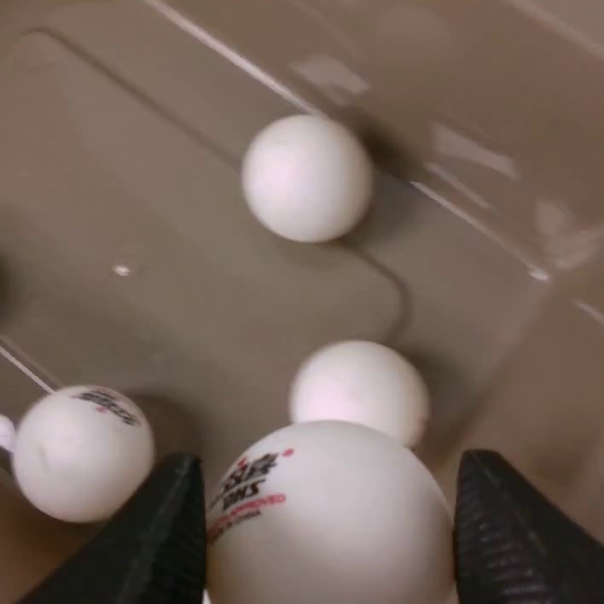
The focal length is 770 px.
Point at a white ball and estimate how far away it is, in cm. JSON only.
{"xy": [307, 171], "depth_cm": 23.4}
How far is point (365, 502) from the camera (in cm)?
11.4
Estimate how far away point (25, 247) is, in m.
0.28
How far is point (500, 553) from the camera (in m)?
0.09
